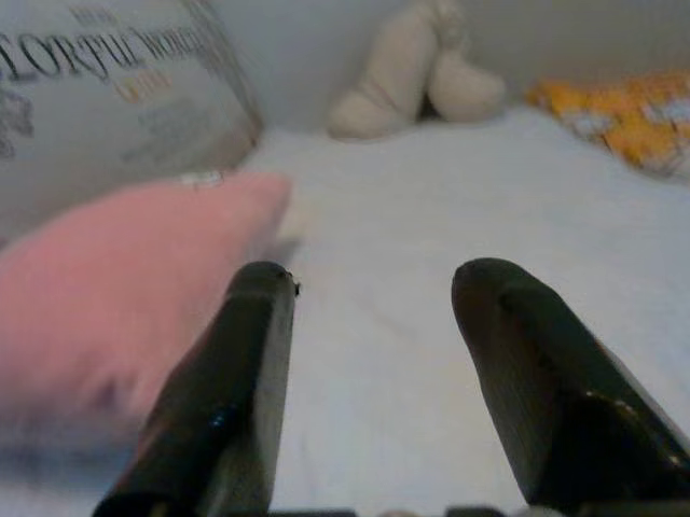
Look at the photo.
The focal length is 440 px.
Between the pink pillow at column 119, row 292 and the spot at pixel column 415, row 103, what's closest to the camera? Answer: pink pillow at column 119, row 292
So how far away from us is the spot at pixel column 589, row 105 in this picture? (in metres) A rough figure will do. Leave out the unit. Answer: 1.04
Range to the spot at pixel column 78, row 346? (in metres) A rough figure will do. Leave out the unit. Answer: 0.27
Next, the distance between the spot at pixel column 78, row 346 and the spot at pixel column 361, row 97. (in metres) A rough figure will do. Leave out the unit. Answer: 0.94
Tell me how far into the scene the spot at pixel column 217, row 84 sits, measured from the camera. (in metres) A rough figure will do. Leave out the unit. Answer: 1.06
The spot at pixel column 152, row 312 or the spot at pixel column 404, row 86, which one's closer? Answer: spot at pixel column 152, row 312
